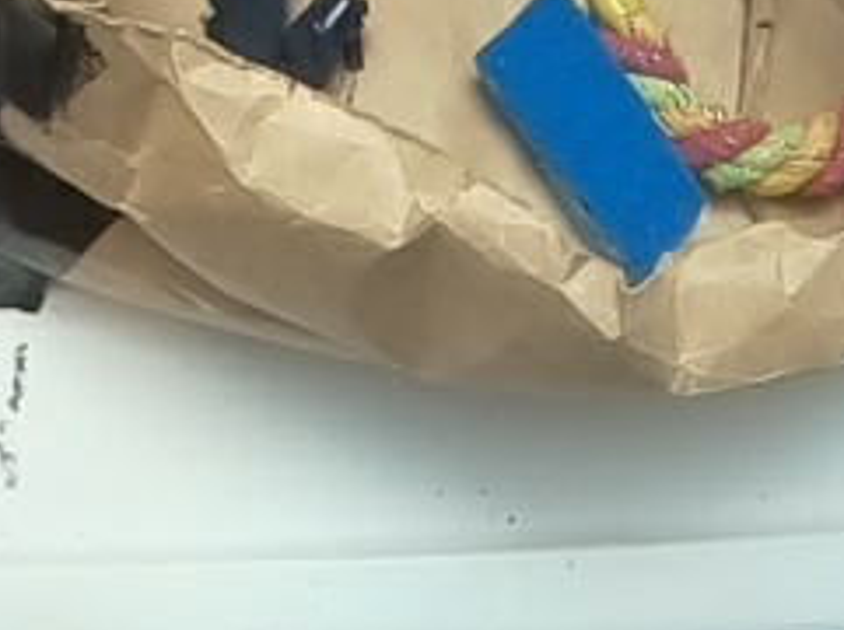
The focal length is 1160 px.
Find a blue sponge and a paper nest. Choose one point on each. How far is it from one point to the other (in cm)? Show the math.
Blue sponge: pixel (586, 131), depth ≈ 27.6 cm
Paper nest: pixel (351, 215), depth ≈ 18.4 cm
Difference across the image ≈ 6.3 cm
Depth difference = 27.6 - 18.4 = 9.2 cm
Distance = sqrt(difference across the image^2 + depth difference^2) = sqrt(6.3^2 + 9.2^2) = 11.2 cm
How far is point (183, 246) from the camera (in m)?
0.203
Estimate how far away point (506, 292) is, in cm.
18.9
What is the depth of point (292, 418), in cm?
29.0
